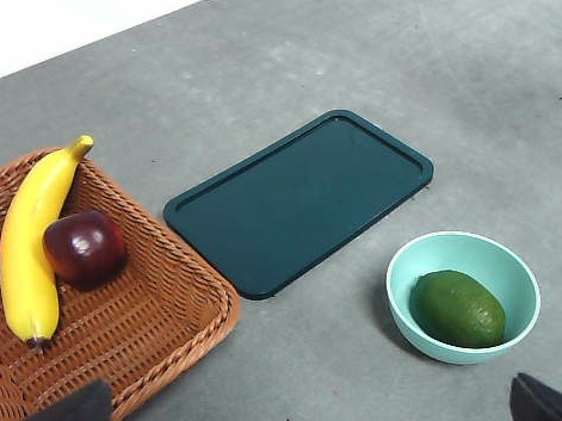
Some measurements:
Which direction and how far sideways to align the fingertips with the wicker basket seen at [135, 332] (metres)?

Maybe 0.150 metres to the left.

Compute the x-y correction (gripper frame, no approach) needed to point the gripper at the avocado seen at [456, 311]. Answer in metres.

The gripper should go 0.115 metres to the right and 0.122 metres down.

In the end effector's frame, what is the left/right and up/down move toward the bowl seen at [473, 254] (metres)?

Aligning the claw with the bowl seen at [473, 254] in the end effector's frame takes 0.140 metres to the right and 0.091 metres down.

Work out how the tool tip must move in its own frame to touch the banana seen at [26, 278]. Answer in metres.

Using the gripper's own axes, the move from the fingertips to the banana seen at [26, 278] is 0.232 metres to the left, 0.096 metres down and 0.302 metres forward.

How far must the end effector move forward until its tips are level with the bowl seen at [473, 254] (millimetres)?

That'd be 347 millimetres.

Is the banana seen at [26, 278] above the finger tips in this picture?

Yes.

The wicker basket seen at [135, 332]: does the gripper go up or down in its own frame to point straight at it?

Move the gripper down.

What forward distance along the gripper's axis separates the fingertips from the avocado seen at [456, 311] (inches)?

Roughly 11.6 inches ahead of the tips.

